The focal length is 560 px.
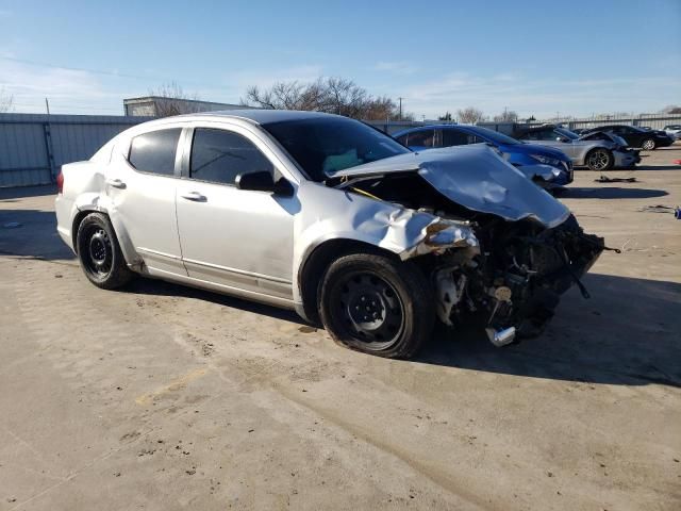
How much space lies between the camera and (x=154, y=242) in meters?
4.91

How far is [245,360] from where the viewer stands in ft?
12.8

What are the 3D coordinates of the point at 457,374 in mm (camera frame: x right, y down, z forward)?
(752, 765, 3598)

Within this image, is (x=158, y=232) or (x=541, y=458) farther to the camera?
(x=158, y=232)

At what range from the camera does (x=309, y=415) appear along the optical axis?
124 inches

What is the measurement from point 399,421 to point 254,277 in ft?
5.59

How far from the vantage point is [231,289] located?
4.52m

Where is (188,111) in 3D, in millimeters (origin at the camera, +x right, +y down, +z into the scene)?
(-10102, -9606, 37156)

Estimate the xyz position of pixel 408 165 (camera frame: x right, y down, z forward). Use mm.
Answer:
(468, -622, 3859)

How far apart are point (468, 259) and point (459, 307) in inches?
12.7

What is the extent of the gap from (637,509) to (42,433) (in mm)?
2980

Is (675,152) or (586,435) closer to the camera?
(586,435)

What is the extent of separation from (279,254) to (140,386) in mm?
1280

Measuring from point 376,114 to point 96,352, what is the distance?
167ft

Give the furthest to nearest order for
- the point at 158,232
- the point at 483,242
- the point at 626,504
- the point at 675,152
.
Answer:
the point at 675,152
the point at 158,232
the point at 483,242
the point at 626,504

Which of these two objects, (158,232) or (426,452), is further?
(158,232)

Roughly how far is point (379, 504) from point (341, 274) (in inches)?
65.8

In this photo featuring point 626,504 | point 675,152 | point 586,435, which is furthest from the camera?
point 675,152

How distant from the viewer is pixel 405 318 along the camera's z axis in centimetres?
360

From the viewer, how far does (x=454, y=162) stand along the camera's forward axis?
408cm

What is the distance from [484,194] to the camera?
386 centimetres

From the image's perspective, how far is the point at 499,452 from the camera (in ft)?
9.07

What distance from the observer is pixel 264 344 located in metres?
4.16
